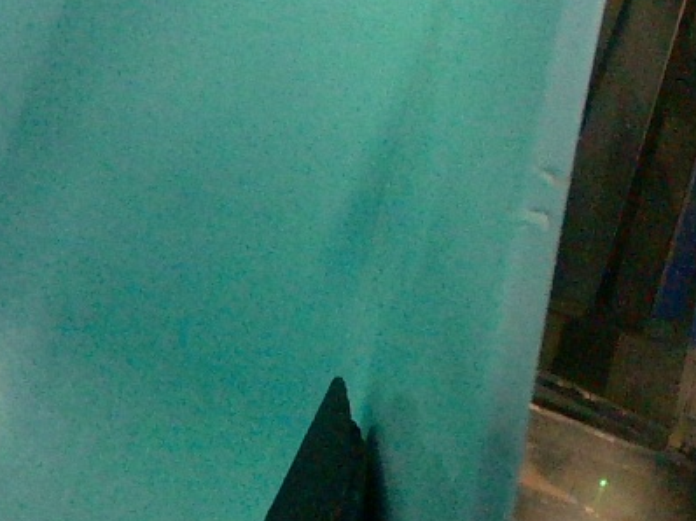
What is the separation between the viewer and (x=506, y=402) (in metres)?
0.07

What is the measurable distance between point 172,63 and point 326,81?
36mm

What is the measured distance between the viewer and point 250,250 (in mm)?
157

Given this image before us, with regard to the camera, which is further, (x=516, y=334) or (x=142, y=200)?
(x=142, y=200)

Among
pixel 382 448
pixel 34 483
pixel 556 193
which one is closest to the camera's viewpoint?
pixel 556 193

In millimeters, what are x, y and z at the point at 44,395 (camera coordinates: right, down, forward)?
(-64, 29, 145)

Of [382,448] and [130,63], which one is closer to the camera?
[382,448]

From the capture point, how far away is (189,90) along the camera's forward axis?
0.16m

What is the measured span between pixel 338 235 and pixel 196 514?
0.07 m

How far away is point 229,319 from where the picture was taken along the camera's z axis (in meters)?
0.15

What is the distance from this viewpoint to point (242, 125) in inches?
6.31

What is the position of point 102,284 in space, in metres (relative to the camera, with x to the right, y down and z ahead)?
(-0.054, 0.005, 0.152)

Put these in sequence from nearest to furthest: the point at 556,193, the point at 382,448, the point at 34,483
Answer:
the point at 556,193 → the point at 382,448 → the point at 34,483

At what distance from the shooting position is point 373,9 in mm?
171

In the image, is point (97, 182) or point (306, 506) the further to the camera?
point (97, 182)

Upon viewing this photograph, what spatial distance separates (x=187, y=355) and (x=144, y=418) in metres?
0.02

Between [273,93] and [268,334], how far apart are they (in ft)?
0.18

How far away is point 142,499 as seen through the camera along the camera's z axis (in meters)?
0.14

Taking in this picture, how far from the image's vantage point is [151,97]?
0.523ft

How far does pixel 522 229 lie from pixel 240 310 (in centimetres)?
9.8

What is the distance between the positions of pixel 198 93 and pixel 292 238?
1.60 inches

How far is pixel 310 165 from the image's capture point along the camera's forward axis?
6.33 inches

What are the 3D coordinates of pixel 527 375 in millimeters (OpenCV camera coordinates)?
(16, 10, 66)
